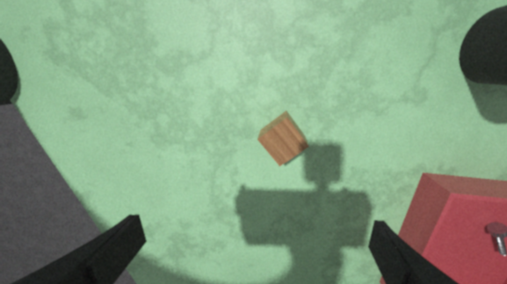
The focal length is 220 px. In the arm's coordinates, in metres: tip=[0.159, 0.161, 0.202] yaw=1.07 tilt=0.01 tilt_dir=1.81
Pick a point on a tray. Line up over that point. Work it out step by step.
Tray: pixel (474, 244)
Where the gripper would land: (269, 147)
Error right in the picture ~ 0.277 m
Error up in the picture ~ -0.145 m
Picture right, in the arm's axes = (cos(yaw), sin(yaw)) = (cos(1.07), sin(1.07)) = (0.480, 0.877)
Picture up, in the arm's axes = (-sin(yaw), cos(yaw)) = (-0.877, 0.480)
Move = error right * picture right + error up * picture up = 0.277 * (0.480, 0.877) + (-0.145) * (-0.877, 0.480) = (0.260, 0.173) m
New position = tip + move = (0.159, 0.161) + (0.260, 0.173) = (0.419, 0.334) m
Length of the move = sqrt(0.260**2 + 0.173**2) = 0.312 m
Lined up before the move (within 0.02 m)? 0.312 >= 0.02, so no
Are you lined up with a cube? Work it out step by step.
Cube: pixel (283, 138)
Where the gripper would land: (269, 147)
Error right in the picture ~ 0.013 m
Error up in the picture ~ 0.009 m
Picture right, in the arm's axes = (cos(yaw), sin(yaw)) = (cos(1.07), sin(1.07)) = (0.480, 0.877)
Picture up, in the arm's axes = (-sin(yaw), cos(yaw)) = (-0.877, 0.480)
Move = error right * picture right + error up * picture up = 0.013 * (0.480, 0.877) + 0.009 * (-0.877, 0.480) = (-0.002, 0.016) m
New position = tip + move = (0.159, 0.161) + (-0.002, 0.016) = (0.157, 0.177) m
Length of the move = sqrt((-0.002)**2 + 0.016**2) = 0.016 m
Lined up (within 0.02 m)? 0.016 < 0.02, so yes
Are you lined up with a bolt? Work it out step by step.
Bolt: pixel (500, 234)
Where the gripper would land: (269, 147)
Error right in the picture ~ 0.280 m
Error up in the picture ~ -0.110 m
Picture right, in the arm's axes = (cos(yaw), sin(yaw)) = (cos(1.07), sin(1.07)) = (0.480, 0.877)
Picture up, in the arm's axes = (-sin(yaw), cos(yaw)) = (-0.877, 0.480)
Move = error right * picture right + error up * picture up = 0.280 * (0.480, 0.877) + (-0.110) * (-0.877, 0.480) = (0.231, 0.193) m
New position = tip + move = (0.159, 0.161) + (0.231, 0.193) = (0.390, 0.354) m
Length of the move = sqrt(0.231**2 + 0.193**2) = 0.301 m
Lined up (within 0.02 m)? 0.301 >= 0.02, so no
